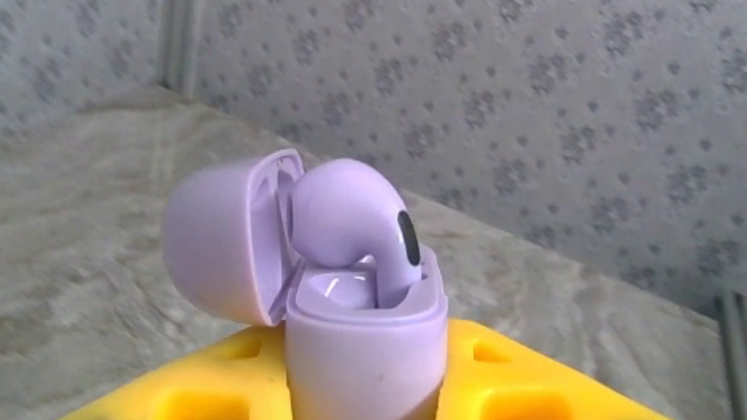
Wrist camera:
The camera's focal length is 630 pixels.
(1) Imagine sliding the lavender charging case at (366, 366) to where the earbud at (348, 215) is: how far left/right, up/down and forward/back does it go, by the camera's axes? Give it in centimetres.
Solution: left: 0.2 cm, up: 1.6 cm and forward: 0.9 cm
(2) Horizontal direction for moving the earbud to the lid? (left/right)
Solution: left
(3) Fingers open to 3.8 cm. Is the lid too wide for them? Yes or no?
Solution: no
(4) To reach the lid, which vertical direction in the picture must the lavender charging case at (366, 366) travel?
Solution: up
